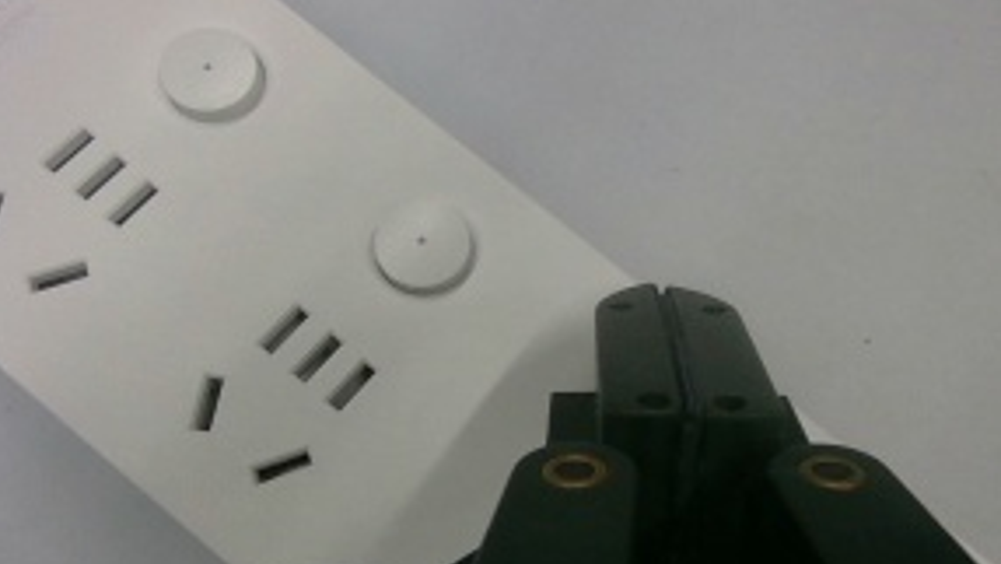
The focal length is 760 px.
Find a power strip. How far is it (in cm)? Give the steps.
Pixel: (267, 285)
Edges: (56, 412), (340, 56)
Size in pixels = √((340 − 56)² + (412 − 56)²) = 455 px
True size ≈ 6.6 cm
Depth = focal length × true size / size in pixels = 760 × 6.6 / 455 = 11.0 cm
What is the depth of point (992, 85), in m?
0.167
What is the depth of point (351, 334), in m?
0.109
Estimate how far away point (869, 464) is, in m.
0.079
